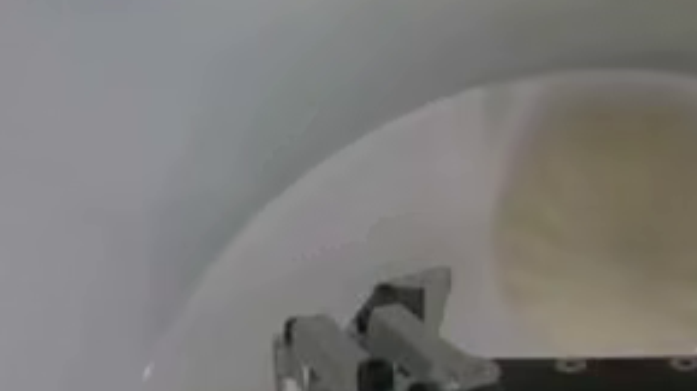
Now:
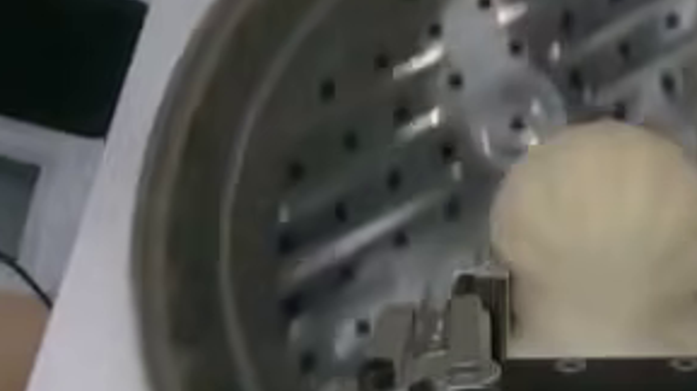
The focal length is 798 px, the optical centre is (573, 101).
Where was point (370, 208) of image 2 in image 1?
out of view
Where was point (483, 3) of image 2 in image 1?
out of view
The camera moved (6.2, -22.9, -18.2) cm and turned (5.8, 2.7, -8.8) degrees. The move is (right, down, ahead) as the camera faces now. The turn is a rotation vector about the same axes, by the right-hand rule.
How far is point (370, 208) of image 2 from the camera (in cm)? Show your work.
Same point in image 1: out of view, so can't triangulate
Estimated depth ≈ 32.8 cm
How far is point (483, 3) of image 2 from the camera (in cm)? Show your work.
Same point in image 1: out of view, so can't triangulate
Estimated depth ≈ 34.3 cm
